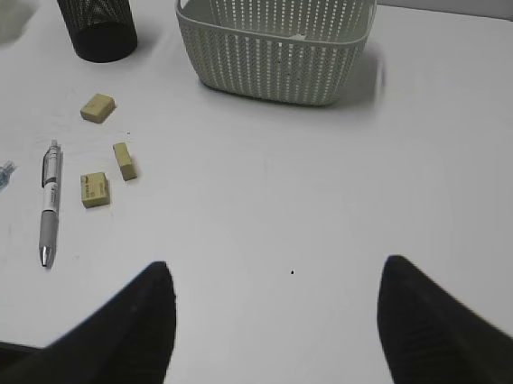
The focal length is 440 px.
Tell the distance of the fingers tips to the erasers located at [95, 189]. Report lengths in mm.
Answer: 334
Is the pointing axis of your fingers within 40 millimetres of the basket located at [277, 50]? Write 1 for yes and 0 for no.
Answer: 1
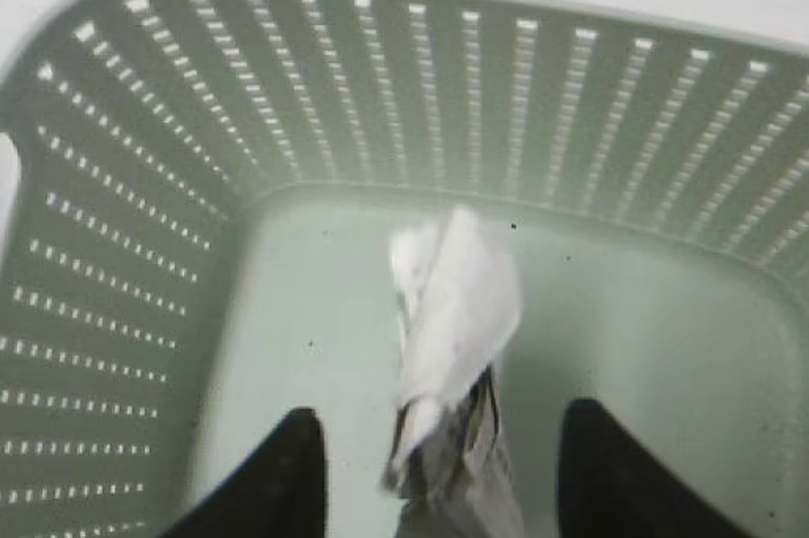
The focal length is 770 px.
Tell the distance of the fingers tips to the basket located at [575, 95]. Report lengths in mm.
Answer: 86
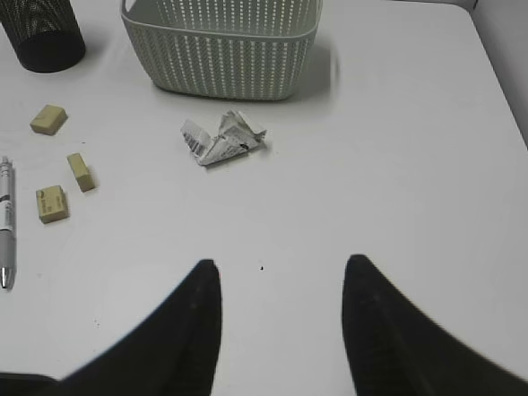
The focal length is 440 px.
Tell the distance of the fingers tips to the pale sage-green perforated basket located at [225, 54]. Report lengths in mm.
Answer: 370
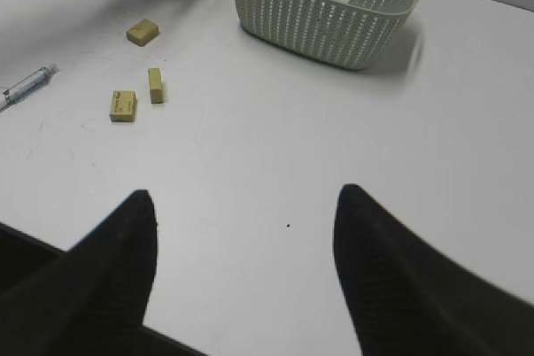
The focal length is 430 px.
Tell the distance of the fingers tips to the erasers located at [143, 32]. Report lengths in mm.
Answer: 415
